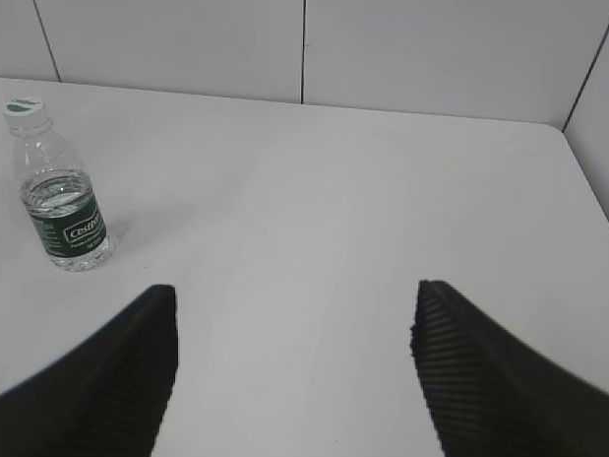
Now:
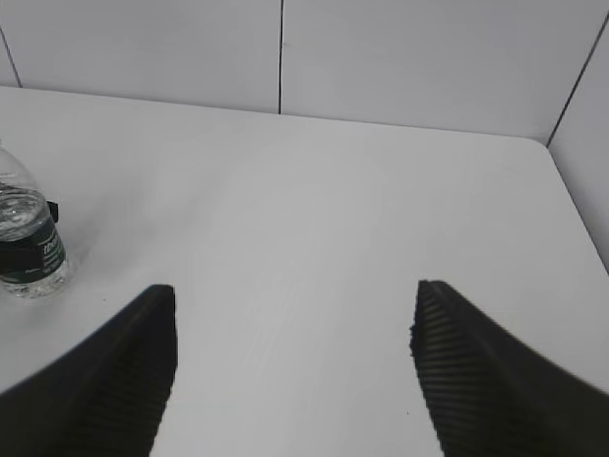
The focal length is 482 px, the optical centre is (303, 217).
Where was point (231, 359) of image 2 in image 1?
[259, 326]
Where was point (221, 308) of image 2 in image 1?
[249, 282]
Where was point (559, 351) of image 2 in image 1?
[573, 323]
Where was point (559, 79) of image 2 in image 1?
[575, 66]
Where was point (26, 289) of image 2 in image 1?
[70, 262]
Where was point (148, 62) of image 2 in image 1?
[176, 57]
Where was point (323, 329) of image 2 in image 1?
[345, 301]
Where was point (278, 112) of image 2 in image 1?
[301, 102]
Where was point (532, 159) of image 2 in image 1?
[549, 145]
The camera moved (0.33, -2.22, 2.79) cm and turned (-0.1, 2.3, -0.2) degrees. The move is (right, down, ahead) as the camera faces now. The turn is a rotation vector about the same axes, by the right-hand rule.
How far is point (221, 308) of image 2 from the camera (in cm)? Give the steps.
Match in image 1: (249, 282)
Lens distortion: small
Corrected for the turn = (249, 282) rotated by (0.1, -2.3, 0.2) degrees = (229, 281)
Shift in y = 281 - 308 = -27 px
Pixels from centre = 281 - 217 = 64 px
Depth = (focal length * move down - pixels from centre * move ahead) / shift = (482 * (-2.22) - 64 * 2.79) / (-27) = (-1070.04 - 178.56) / (-27) = -1248.6 / (-27) = 46.2 cm
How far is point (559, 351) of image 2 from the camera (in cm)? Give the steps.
Match in image 1: (573, 323)
Lens distortion: small
Corrected for the turn = (573, 323) rotated by (0.1, -2.3, 0.2) degrees = (548, 321)
Shift in y = 321 - 351 = -30 px
Pixels from centre = 321 - 217 = 104 px
Depth = (focal length * move down - pixels from centre * move ahead) / shift = (482 * (-2.22) - 104 * 2.79) / (-30) = (-1070.04 - 290.16) / (-30) = -1360.2 / (-30) = 45.3 cm
